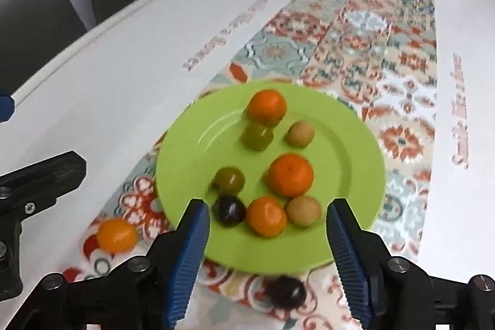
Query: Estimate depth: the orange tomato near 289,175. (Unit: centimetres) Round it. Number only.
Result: 26
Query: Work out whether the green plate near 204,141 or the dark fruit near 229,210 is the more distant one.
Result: green plate
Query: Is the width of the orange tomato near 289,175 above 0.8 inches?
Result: yes
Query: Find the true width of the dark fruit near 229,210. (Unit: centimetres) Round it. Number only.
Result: 3
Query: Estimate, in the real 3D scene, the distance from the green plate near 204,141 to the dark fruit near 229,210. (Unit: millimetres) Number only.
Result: 96
